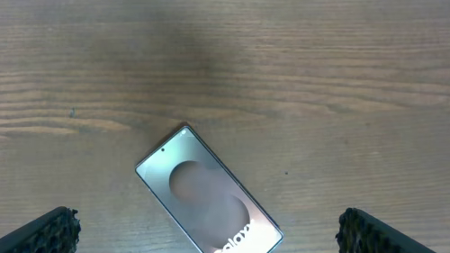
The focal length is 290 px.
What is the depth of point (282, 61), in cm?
37.4
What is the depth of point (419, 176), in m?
0.350
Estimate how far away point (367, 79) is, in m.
0.377
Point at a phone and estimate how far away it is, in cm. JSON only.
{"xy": [233, 233], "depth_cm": 31.0}
